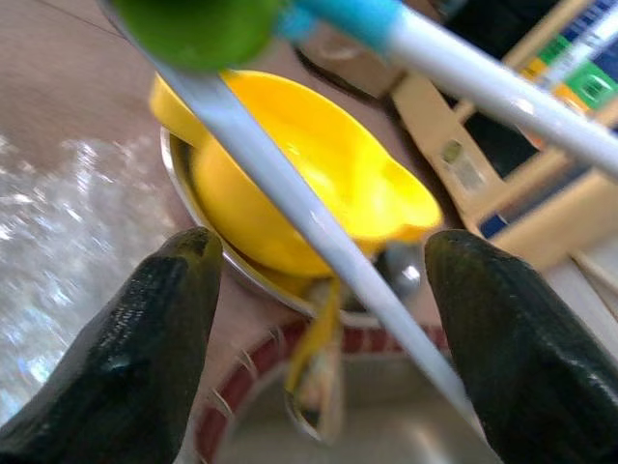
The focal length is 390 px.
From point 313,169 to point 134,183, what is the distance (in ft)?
0.339

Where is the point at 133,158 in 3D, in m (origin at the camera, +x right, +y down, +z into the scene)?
(-0.079, -0.031, 0.177)

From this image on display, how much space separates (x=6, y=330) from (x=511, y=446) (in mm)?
116

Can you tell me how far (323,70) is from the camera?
15.22 inches

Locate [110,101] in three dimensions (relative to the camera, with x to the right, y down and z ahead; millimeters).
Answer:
(-103, -65, 202)

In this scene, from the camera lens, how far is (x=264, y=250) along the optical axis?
0.164 m

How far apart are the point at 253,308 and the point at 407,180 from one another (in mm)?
110

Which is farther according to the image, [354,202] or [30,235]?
[354,202]

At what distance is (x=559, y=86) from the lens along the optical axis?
0.921 feet

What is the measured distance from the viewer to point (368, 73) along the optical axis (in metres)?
0.394

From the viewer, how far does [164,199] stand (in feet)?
0.545

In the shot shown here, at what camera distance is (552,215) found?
281mm

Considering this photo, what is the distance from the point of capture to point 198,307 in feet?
0.250

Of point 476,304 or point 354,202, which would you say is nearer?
point 476,304

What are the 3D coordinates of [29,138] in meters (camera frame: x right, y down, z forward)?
(-0.113, -0.036, 0.158)

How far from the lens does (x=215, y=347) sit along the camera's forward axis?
0.154 metres

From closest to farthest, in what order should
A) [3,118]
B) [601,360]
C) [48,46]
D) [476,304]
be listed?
1. [601,360]
2. [476,304]
3. [3,118]
4. [48,46]

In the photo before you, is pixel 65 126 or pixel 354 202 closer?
pixel 65 126

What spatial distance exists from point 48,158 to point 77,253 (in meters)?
0.047

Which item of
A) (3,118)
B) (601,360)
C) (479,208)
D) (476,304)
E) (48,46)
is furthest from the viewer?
(479,208)

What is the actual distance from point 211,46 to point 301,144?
6.62 inches

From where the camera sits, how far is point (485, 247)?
0.079 m

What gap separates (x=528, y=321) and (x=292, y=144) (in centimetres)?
18.2
